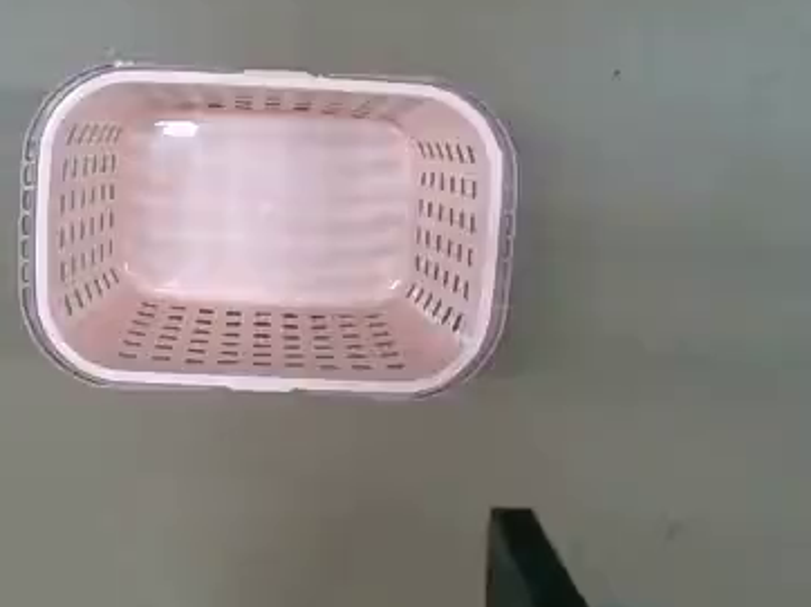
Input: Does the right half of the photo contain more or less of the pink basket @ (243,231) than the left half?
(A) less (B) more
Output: A
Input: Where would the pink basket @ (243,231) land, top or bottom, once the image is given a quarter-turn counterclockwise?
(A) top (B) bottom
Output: B
